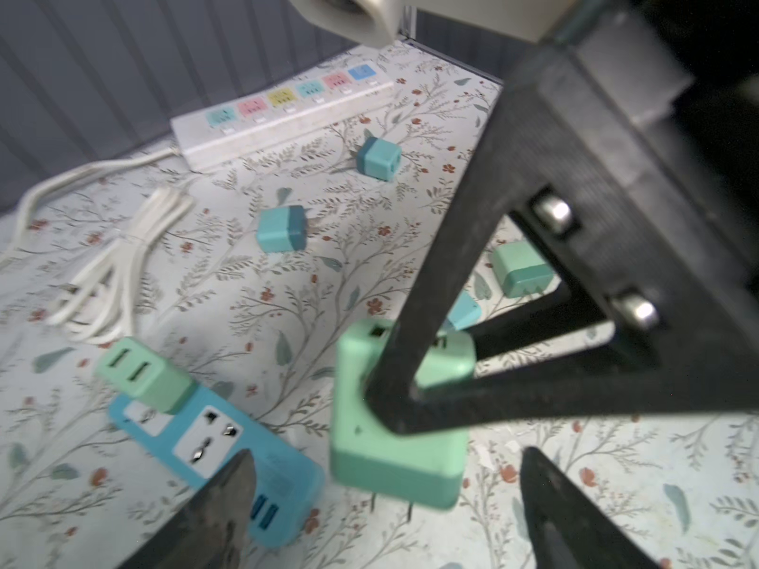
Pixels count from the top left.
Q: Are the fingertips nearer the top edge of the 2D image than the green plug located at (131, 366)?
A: No.
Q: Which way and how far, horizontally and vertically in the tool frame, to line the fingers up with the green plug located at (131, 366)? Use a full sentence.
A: To line the gripper up with the green plug located at (131, 366) in its own frame, it should move 15.7 centimeters to the left and 4.4 centimeters down.
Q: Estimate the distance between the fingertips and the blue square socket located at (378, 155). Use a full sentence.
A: The gap between the jaw tips and the blue square socket located at (378, 155) is about 34.7 centimeters.
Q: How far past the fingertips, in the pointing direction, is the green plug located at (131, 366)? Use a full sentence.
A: Along the gripper's pointing direction, the green plug located at (131, 366) lies ahead of the fingertips by 9.7 centimeters.
